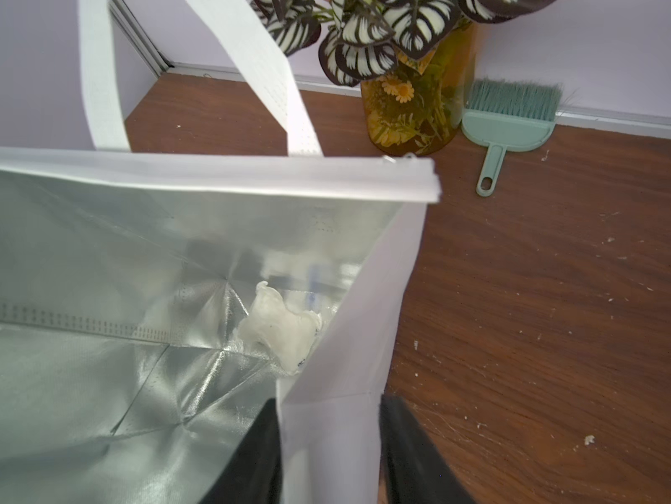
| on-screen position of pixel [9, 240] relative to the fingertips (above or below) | above |
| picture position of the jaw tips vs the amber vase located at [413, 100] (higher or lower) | lower |
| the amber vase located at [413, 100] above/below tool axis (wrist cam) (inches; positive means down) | -3.6 |
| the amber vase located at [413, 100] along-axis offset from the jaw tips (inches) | 13.0 |
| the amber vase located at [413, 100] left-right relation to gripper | right |
